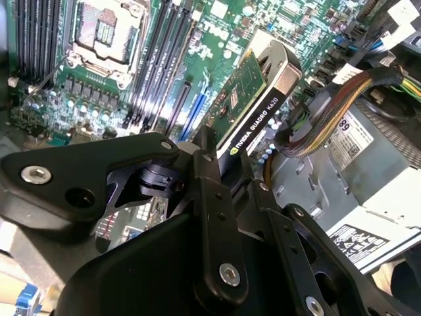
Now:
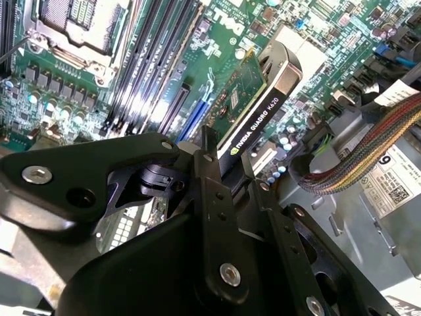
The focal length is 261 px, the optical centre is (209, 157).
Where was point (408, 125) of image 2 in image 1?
[354, 96]
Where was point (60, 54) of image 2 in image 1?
[90, 66]
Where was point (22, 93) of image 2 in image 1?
[62, 99]
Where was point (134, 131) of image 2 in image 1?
[149, 124]
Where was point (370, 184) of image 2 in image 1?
[336, 146]
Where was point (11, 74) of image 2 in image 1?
[53, 85]
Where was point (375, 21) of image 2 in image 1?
[330, 19]
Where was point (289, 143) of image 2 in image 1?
[276, 123]
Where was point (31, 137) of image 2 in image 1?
[69, 135]
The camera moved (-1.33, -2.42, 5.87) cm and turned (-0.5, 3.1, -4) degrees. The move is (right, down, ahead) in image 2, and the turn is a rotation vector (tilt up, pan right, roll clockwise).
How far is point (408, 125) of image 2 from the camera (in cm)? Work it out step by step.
In image 1: (354, 96)
Lens distortion: small
With the camera's turn undone = (354, 96) rotated by (0.5, -3.1, 4) degrees = (340, 105)
Disparity in x = 340 − 408 = -68 px
Pixels from centre = 340 − 209 = 131 px
Depth = (focal length × move right − pixels from centre × move ahead) ÷ disparity = (261 × (-1.33) − 131 × 5.87) ÷ (-68) = (-347.13 − 768.97) ÷ (-68) = -1116.1 ÷ (-68) = 16.4 cm
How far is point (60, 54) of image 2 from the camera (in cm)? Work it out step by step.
In image 1: (90, 66)
Lens distortion: small
With the camera's turn undone = (90, 66) rotated by (0.5, -3.1, 4) degrees = (79, 52)
Disparity in x = 79 − 60 = 19 px
Pixels from centre = 79 − 209 = -130 px
Depth = (focal length × move right − pixels from centre × move ahead) ÷ disparity = (261 × (-1.33) − (-130) × 5.87) ÷ 19 = (-347.13 − (-763.1)) ÷ 19 = 415.97 ÷ 19 = 21.9 cm
